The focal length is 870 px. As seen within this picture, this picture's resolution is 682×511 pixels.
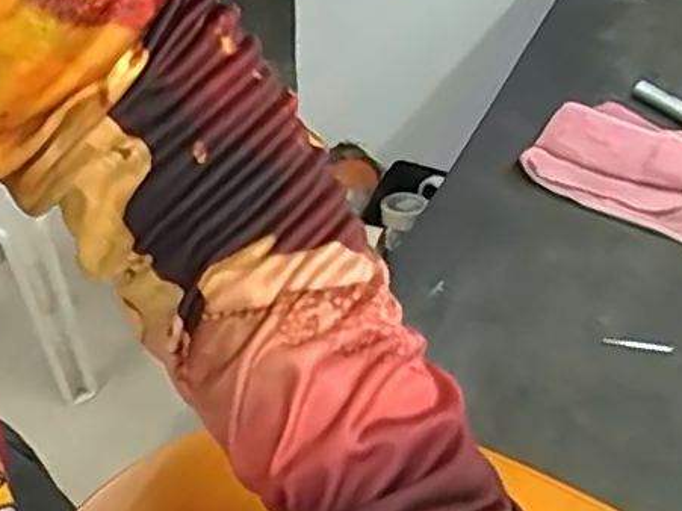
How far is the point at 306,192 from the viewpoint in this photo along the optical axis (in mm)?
292

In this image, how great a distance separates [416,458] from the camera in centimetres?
26.1

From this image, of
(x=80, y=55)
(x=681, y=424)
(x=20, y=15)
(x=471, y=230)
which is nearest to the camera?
(x=20, y=15)

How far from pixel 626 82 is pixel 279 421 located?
67.7 centimetres

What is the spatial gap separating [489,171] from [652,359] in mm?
226

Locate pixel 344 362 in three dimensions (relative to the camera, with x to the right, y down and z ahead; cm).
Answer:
(0.1, 3.3, 27.3)

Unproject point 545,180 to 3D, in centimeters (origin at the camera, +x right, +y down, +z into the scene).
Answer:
(17.0, -6.3, 74.0)

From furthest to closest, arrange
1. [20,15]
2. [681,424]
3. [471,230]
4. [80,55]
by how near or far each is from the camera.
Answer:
1. [471,230]
2. [681,424]
3. [80,55]
4. [20,15]

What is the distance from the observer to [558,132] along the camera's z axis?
766 millimetres

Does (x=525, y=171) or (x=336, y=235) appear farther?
(x=525, y=171)

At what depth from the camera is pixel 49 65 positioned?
0.871 feet

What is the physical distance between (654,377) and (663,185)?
204mm

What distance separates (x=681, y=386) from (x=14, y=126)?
461 mm

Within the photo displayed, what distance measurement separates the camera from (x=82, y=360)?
1.52 meters

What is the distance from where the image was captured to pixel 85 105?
289 millimetres

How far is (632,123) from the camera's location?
770 millimetres

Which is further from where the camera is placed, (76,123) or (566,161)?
(566,161)

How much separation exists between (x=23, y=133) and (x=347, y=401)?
145 mm

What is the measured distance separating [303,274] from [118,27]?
0.329 feet

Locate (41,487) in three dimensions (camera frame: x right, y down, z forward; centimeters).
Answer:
(-19.3, 14.9, 55.1)

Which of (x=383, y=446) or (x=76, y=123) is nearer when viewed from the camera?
(x=383, y=446)

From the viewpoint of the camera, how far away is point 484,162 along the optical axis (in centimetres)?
76.6

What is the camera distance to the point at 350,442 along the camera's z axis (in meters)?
0.26
